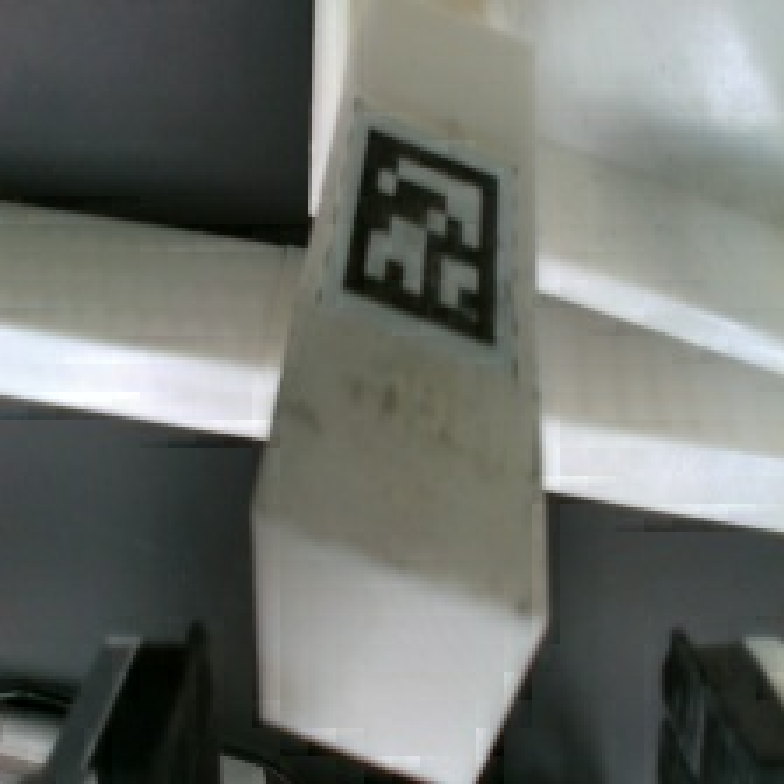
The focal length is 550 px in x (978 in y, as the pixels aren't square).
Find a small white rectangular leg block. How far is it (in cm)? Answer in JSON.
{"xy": [397, 519], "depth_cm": 5.5}
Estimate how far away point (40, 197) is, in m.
0.175
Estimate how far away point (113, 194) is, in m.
0.171
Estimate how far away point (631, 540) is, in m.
0.232
